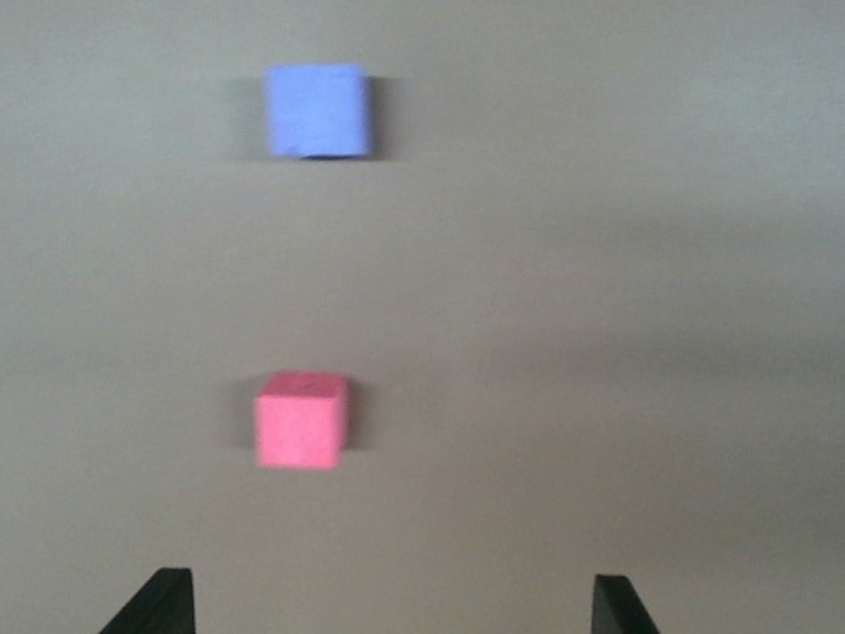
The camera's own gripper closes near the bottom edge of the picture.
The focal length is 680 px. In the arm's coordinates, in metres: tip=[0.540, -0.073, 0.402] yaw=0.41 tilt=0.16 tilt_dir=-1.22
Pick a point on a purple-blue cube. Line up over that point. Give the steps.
Purple-blue cube: pixel (316, 100)
Spot straight below the gripper: (428, 311)
Gap right in the image ≈ -0.072 m
Gap up in the image ≈ 0.159 m
Image right, in the arm's axes = (cos(yaw), sin(yaw)) = (cos(0.41), sin(0.41)) = (0.917, 0.399)
Image up, in the arm's axes = (-sin(yaw), cos(yaw)) = (-0.399, 0.917)
Move = gap right · image right + gap up · image up = -0.072 · (0.917, 0.399) + 0.159 · (-0.399, 0.917) = (-0.129, 0.117) m
Goal = tip + move = (0.540, -0.073) + (-0.129, 0.117) = (0.411, 0.044) m
Length of the move = √((-0.129)² + 0.117²) = 0.174 m
Lined up before the move (within 0.02 m)? 0.174 ≥ 0.02, so no
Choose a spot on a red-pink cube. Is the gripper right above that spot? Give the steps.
Red-pink cube: pixel (301, 406)
Spot straight below the gripper: (428, 311)
Gap right in the image ≈ -0.098 m
Gap up in the image ≈ -0.063 m
Image right, in the arm's axes = (cos(yaw), sin(yaw)) = (cos(0.41), sin(0.41)) = (0.917, 0.399)
Image up, in the arm's axes = (-sin(yaw), cos(yaw)) = (-0.399, 0.917)
Move = gap right · image right + gap up · image up = -0.098 · (0.917, 0.399) + (-0.063) · (-0.399, 0.917) = (-0.065, -0.097) m
Goal = tip + move = (0.540, -0.073) + (-0.065, -0.097) = (0.475, -0.170) m
Length of the move = √((-0.065)² + (-0.097)²) = 0.117 m
Lined up (within 0.02 m)? 0.117 ≥ 0.02, so no
